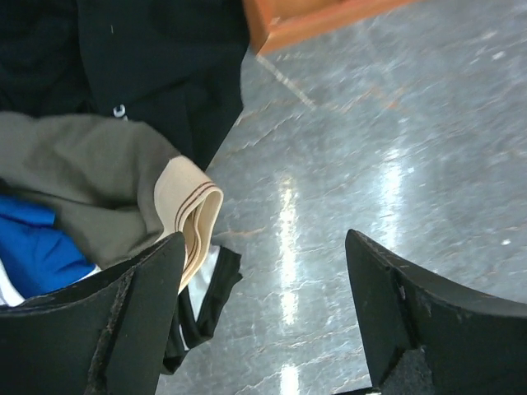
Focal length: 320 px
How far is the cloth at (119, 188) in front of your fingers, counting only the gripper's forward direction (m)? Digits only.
0.072
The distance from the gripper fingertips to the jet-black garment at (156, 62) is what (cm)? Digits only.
15.3
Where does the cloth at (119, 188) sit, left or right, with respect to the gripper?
left
